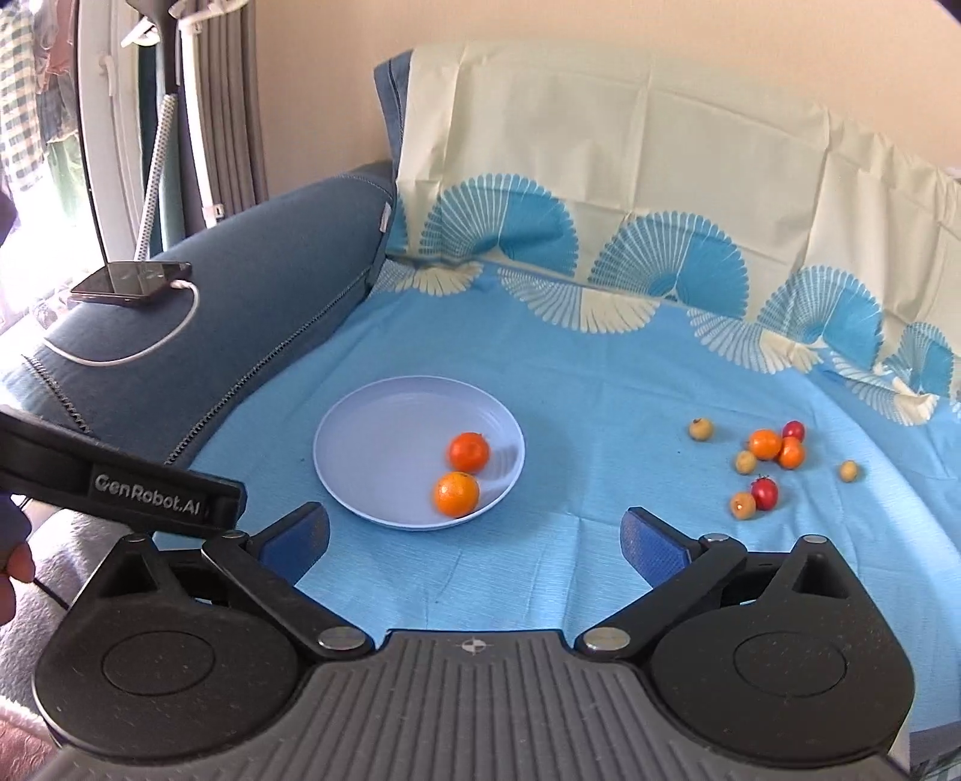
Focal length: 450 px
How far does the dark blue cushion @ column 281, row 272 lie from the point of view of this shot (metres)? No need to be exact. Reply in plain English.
The dark blue cushion @ column 281, row 272 has a depth from the camera of 0.50 metres.
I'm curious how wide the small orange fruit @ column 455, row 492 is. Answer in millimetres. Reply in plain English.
The width of the small orange fruit @ column 455, row 492 is 38 millimetres.
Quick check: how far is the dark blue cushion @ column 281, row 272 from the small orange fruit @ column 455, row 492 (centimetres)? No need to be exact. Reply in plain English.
Going straight from the dark blue cushion @ column 281, row 272 to the small orange fruit @ column 455, row 492 covers 35 centimetres.
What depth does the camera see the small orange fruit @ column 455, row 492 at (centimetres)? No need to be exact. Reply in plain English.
The small orange fruit @ column 455, row 492 appears at a camera distance of 36 centimetres.
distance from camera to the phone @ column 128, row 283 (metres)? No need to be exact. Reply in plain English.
Measured from the camera, the phone @ column 128, row 283 is 0.35 metres away.
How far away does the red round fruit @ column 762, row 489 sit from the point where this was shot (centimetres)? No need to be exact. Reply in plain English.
Seen from the camera, the red round fruit @ column 762, row 489 lies at a depth of 39 centimetres.
